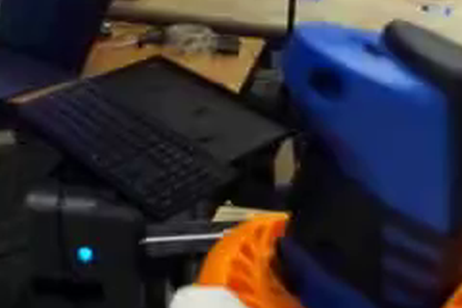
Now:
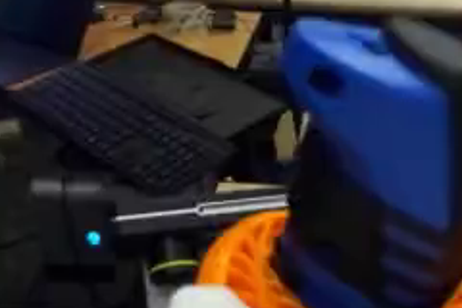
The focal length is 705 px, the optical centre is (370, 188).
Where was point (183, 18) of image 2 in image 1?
[188, 40]
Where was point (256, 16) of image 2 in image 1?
[260, 43]
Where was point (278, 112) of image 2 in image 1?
[278, 140]
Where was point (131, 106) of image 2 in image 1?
[134, 126]
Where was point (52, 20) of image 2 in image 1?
[58, 35]
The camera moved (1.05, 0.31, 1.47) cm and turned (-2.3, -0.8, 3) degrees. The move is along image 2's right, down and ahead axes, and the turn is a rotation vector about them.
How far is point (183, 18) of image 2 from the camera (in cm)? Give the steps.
Match in image 1: (188, 40)
Lens distortion: small
Corrected for the turn = (188, 40) rotated by (2.3, 0.8, -3) degrees = (189, 20)
Shift in x = 189 - 183 = 6 px, too small to triangulate
Estimated depth: about 174.9 cm
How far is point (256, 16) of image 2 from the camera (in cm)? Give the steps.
Match in image 1: (260, 43)
Lens distortion: small
Corrected for the turn = (260, 43) rotated by (2.3, 0.8, -3) degrees = (261, 19)
Shift in x = 261 - 256 = 5 px, too small to triangulate
Estimated depth: about 183.3 cm
